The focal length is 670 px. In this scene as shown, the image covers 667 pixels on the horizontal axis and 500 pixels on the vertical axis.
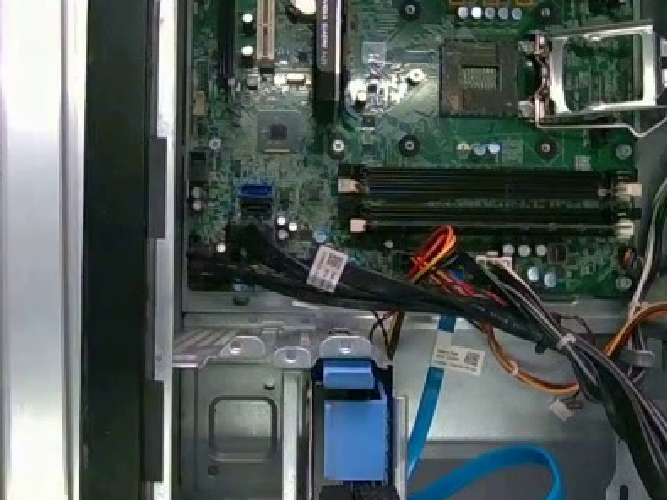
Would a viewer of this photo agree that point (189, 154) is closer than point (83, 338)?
No

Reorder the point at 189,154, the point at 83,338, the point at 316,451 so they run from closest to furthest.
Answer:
1. the point at 83,338
2. the point at 316,451
3. the point at 189,154

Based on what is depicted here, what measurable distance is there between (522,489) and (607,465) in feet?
0.17

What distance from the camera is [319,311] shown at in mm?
359

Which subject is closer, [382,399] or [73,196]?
[382,399]

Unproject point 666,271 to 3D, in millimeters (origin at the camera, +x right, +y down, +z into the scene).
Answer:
(186, 12, 379)

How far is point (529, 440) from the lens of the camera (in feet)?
1.25

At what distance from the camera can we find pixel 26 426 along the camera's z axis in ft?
1.22

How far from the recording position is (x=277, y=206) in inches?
14.27

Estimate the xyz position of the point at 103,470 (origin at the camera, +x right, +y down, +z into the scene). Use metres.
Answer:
(-0.070, 0.067, 0.200)

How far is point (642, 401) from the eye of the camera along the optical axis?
0.962 feet

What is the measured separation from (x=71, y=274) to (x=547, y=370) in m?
0.28

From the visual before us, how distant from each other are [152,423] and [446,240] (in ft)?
0.51

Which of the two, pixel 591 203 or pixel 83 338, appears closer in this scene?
pixel 83 338

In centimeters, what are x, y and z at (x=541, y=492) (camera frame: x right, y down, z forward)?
(11.8, 13.8, 38.3)

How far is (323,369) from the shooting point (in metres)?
0.23

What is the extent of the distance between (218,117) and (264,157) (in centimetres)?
3.3

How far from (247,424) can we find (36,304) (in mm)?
138

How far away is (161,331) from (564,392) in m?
0.26

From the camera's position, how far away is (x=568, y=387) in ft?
1.18

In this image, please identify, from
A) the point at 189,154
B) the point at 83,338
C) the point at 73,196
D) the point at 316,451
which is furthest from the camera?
the point at 73,196

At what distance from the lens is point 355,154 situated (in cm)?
36.7

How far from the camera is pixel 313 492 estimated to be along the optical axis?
223mm
